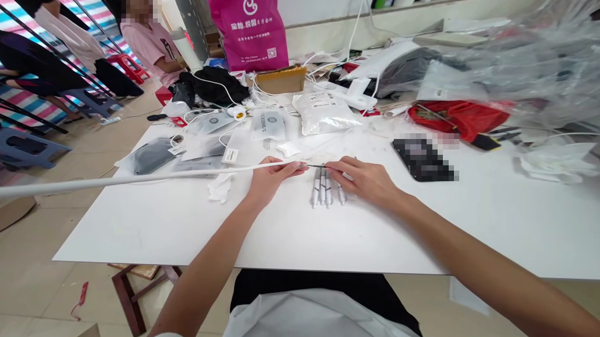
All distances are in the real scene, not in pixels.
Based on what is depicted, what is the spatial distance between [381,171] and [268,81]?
0.592 metres

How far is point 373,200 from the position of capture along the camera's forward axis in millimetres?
353

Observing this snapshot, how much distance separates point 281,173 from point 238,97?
0.495 metres

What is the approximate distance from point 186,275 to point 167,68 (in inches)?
63.27

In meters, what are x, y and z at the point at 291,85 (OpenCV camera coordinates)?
(-0.040, -0.432, 0.672)

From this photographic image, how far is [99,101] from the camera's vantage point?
1.801 m

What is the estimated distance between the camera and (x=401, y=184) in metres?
0.452

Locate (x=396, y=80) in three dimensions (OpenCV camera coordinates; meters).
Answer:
(0.274, -0.340, 0.559)

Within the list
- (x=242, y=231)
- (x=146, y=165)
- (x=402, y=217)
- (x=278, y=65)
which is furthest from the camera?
(x=278, y=65)

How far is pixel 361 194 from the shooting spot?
355mm

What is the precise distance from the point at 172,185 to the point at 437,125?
76.2cm

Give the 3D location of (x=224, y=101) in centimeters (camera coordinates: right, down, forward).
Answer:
(-29.5, -34.3, 61.1)

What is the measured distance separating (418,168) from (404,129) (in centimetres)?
16.9

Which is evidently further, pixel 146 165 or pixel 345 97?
pixel 345 97

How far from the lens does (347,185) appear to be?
14.04 inches

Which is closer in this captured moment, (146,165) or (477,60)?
(146,165)

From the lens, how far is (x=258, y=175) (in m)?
0.326

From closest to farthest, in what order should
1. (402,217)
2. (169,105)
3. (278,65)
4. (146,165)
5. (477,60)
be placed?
1. (402,217)
2. (146,165)
3. (169,105)
4. (477,60)
5. (278,65)

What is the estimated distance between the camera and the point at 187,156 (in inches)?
17.22

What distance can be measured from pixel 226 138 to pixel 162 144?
212 mm

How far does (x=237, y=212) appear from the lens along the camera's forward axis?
0.971 ft

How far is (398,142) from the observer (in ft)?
1.652

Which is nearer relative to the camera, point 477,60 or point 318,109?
point 318,109
